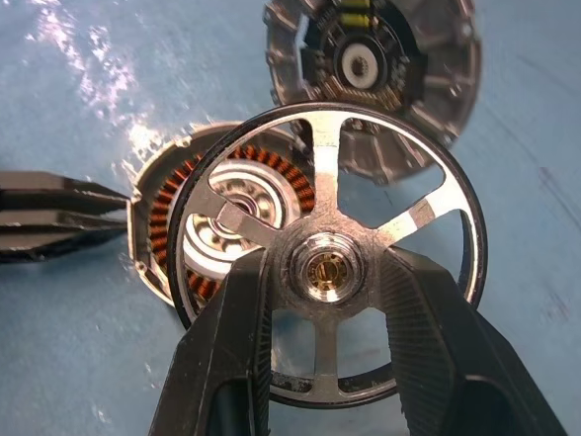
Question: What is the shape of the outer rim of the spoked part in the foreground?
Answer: Circular

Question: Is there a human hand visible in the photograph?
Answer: No, there is not.

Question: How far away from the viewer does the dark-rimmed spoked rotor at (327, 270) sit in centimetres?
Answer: 9.7 cm.

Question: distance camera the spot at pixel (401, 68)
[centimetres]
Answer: 13.9 cm.

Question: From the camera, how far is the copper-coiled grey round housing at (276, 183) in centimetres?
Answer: 18.6 cm.

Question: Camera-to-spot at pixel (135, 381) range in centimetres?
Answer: 17.6 cm.

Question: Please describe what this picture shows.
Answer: Black gripper fingers are positioned at a spoked metal ring with a dark rim, above a blue surface on which a round housing with copper-coloured coils and another round grey component are also visible.

